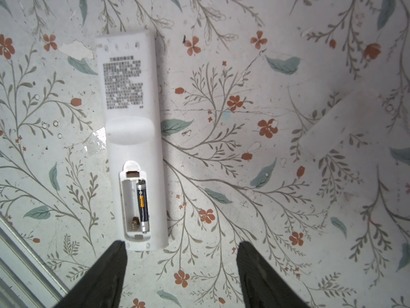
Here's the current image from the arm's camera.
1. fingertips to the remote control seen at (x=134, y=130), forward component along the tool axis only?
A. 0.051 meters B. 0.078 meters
B.
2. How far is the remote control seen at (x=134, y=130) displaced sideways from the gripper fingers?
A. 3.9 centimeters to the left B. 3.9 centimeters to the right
A.
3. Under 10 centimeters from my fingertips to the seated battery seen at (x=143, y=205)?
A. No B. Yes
B.
